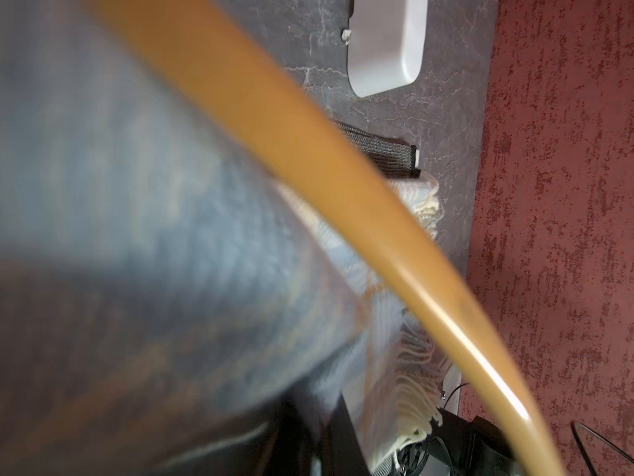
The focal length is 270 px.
Work out whether point (424, 88) or point (614, 431) is the more distant one. Answer: point (614, 431)
How far from the camera would you say point (607, 308) is, in cm? Just the number. Answer: 49.8
depth from camera for point (548, 360)
Measure in cm. Just the number. Answer: 55.9
How far into the scene is point (589, 135), counting from the camera, in cm? Just the number. Answer: 49.3
